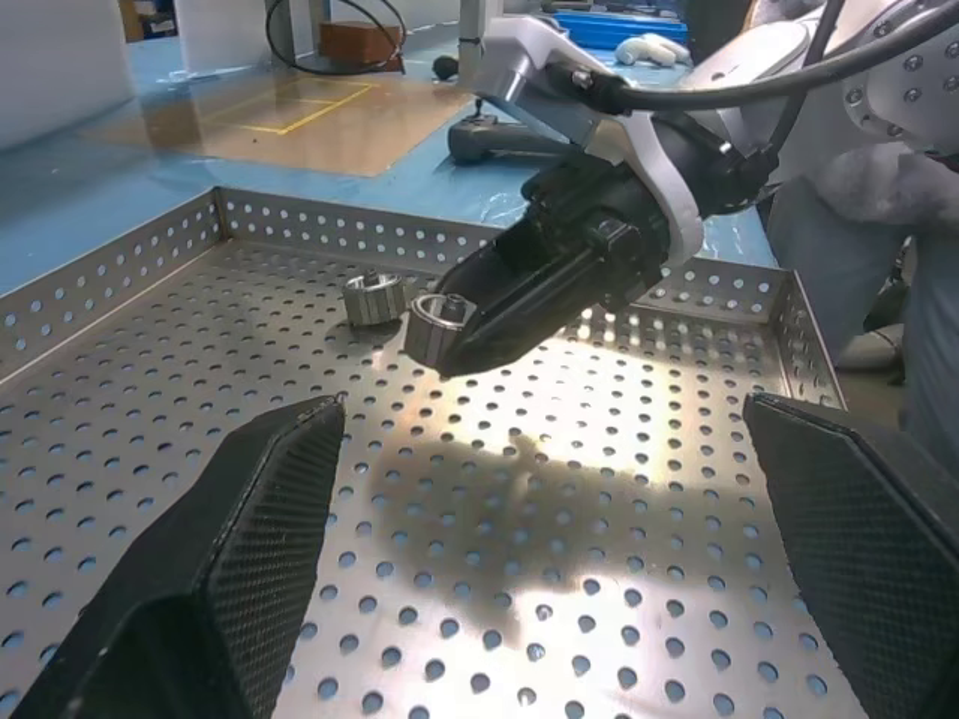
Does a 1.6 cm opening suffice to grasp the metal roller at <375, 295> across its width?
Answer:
Nope.
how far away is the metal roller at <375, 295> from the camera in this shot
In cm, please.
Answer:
Approximately 32.1 cm.
